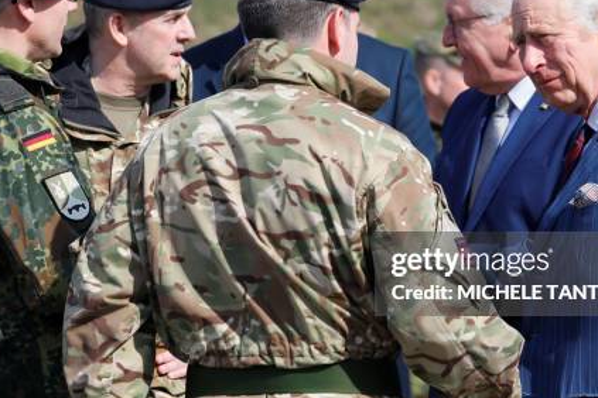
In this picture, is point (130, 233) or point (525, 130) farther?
point (525, 130)

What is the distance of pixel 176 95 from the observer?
8756mm

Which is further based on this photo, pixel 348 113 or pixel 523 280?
pixel 523 280

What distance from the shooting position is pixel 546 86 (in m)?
7.25

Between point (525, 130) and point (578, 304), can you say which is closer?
point (578, 304)

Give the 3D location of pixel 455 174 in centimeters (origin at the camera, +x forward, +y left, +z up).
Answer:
(891, -47, 7)

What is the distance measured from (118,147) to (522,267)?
122 cm

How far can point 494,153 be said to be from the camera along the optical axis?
28.7ft

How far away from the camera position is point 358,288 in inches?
240

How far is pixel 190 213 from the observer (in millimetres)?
6110

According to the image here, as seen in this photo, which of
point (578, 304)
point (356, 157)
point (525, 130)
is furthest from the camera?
point (525, 130)

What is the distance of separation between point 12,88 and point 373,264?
4.28 ft

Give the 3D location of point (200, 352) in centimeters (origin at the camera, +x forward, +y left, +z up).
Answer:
(617, 21, -32)

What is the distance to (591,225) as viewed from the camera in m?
6.95

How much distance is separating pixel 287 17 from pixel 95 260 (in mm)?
662

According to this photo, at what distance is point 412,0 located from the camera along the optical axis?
140 ft

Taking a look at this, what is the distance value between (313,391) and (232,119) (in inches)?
23.0

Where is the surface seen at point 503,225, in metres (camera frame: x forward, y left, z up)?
(8.07, -0.56, -0.07)

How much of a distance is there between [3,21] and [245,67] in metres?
1.14

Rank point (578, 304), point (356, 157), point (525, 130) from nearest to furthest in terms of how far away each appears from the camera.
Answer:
point (356, 157) < point (578, 304) < point (525, 130)

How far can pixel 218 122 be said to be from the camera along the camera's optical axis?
20.1ft

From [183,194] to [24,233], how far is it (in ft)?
2.47

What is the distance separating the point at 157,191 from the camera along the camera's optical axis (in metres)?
6.18
